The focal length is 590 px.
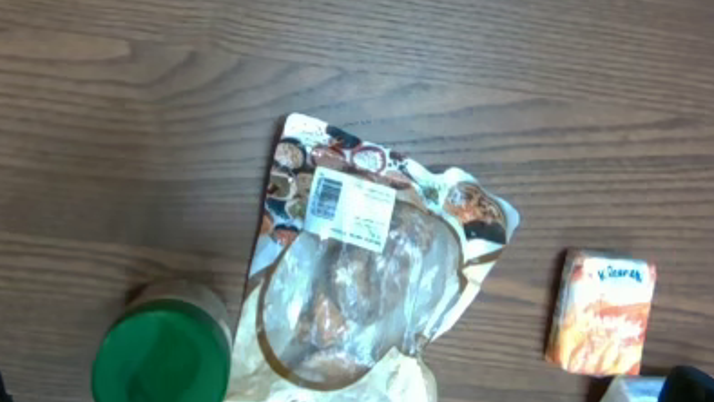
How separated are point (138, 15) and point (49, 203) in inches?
4.94

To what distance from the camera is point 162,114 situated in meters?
0.348

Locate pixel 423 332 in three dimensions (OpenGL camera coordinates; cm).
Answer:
(4.0, -8.1, -36.9)

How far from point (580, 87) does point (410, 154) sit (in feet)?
0.402

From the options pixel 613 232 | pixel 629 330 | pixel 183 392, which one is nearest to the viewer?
pixel 183 392

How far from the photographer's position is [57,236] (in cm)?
33.9

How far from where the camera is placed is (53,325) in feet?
1.120

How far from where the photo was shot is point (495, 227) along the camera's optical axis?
0.369m

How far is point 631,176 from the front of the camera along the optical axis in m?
0.410

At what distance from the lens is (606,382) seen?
0.414 meters

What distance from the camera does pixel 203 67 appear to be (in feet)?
1.153

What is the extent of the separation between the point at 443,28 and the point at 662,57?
152mm

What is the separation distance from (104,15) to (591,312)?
350mm

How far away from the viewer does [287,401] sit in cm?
33.8

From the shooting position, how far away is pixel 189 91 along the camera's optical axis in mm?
350

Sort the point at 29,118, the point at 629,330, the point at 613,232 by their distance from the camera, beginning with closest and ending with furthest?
1. the point at 29,118
2. the point at 629,330
3. the point at 613,232

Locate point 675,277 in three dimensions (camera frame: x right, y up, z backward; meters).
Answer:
(0.215, -0.052, -0.420)

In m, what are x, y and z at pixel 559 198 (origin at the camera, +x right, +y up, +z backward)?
(0.131, 0.002, -0.400)

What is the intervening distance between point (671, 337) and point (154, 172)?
0.362 m

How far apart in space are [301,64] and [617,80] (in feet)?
0.688

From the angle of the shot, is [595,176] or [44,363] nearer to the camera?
[44,363]

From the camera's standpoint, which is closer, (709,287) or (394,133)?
(394,133)

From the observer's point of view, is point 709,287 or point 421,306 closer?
point 421,306
